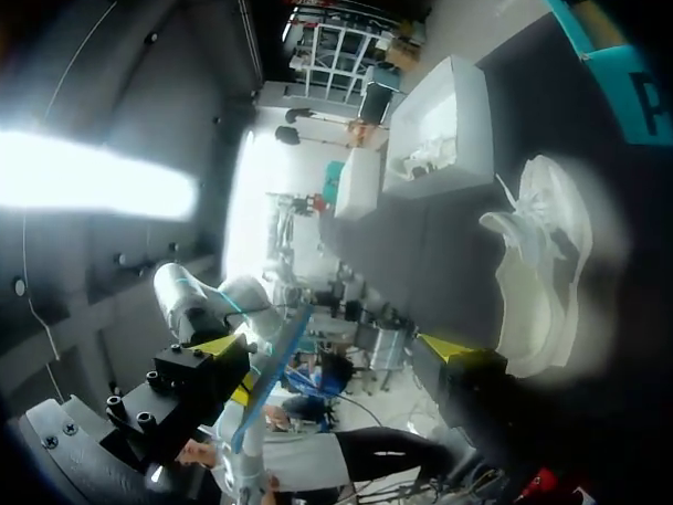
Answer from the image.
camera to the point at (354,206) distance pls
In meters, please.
1.101

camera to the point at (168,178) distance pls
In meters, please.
2.602

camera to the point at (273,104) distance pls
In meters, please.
4.062

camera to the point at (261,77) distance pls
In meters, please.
3.807

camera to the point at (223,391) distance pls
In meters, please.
0.076

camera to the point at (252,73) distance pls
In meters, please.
3.557

